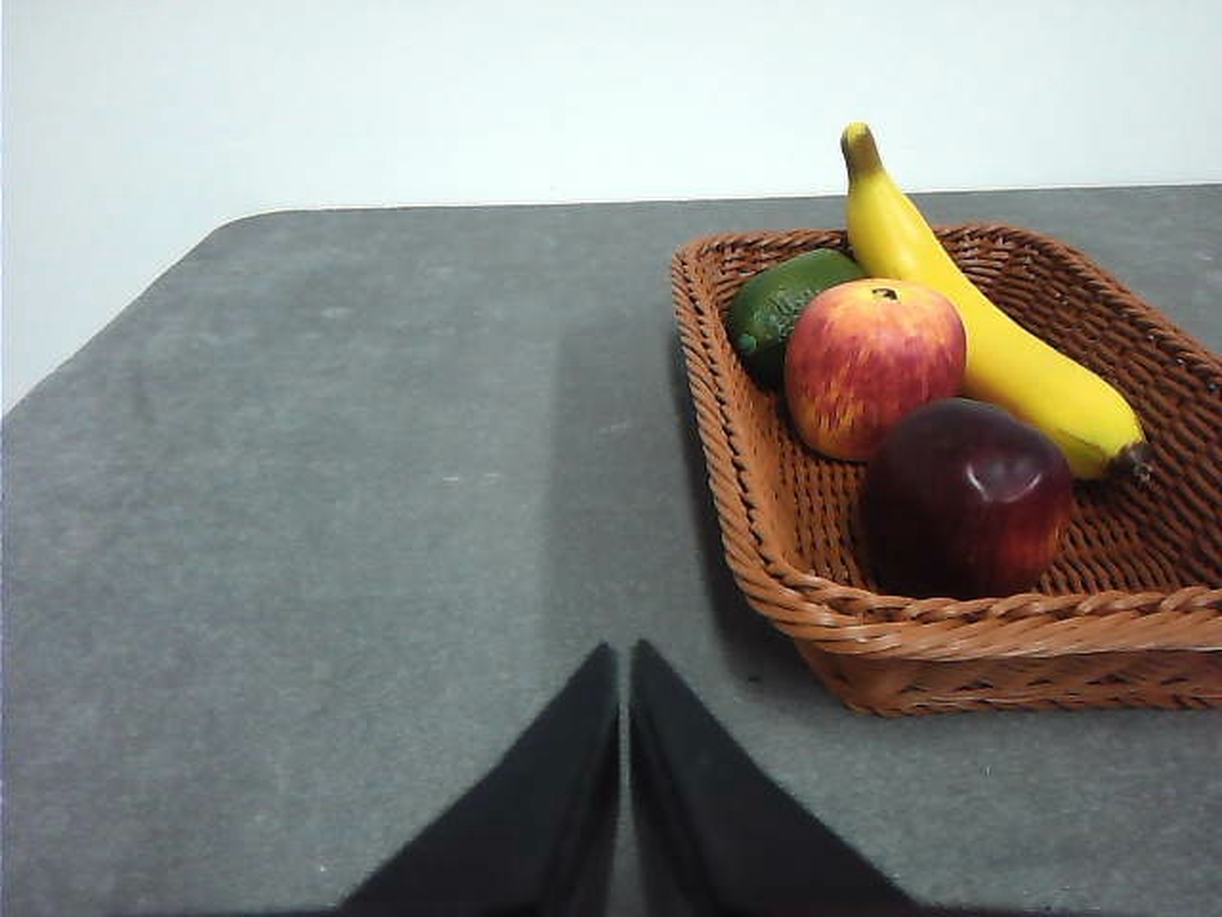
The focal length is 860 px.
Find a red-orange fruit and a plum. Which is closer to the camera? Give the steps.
Red-orange fruit: at (873, 363), depth ≈ 32.0 cm
Plum: at (967, 499), depth ≈ 25.7 cm
Comparison: 25.7 < 32.0
Closer to the camera: plum
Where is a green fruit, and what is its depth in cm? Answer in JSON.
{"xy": [789, 302], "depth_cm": 38.4}
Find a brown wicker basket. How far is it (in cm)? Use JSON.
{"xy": [915, 625], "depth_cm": 21.0}
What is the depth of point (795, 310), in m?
0.38
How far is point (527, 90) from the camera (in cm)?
65.8
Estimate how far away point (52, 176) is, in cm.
66.7
